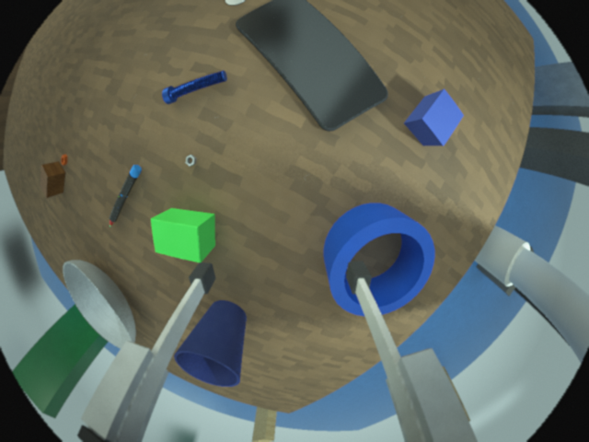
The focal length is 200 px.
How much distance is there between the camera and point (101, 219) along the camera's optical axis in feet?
0.64

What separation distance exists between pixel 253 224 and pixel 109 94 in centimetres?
26.8

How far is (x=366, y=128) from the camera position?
0.16m

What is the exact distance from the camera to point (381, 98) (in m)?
0.14

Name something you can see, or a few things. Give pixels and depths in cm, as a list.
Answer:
- bolt [192, 86]: 13.6 cm
- marker [124, 192]: 17.2 cm
- nut [193, 160]: 16.8 cm
- cup [216, 345]: 15.3 cm
- block [184, 234]: 15.5 cm
- phone [314, 61]: 13.4 cm

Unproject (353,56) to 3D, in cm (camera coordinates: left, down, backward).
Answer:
(-5.3, -14.8, -13.1)

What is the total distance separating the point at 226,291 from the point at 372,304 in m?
0.19

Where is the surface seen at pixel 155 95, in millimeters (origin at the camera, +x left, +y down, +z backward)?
(150, -136, -148)

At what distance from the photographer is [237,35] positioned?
0.427ft

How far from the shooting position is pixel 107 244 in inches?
8.23

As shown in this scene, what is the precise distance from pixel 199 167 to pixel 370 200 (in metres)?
0.17

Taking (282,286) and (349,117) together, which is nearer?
(349,117)

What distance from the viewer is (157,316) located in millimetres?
248

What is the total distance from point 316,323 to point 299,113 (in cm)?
24.1

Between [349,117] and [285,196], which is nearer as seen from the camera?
[349,117]

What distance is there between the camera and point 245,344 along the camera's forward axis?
25.4cm

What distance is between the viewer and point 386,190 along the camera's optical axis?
17.8 centimetres
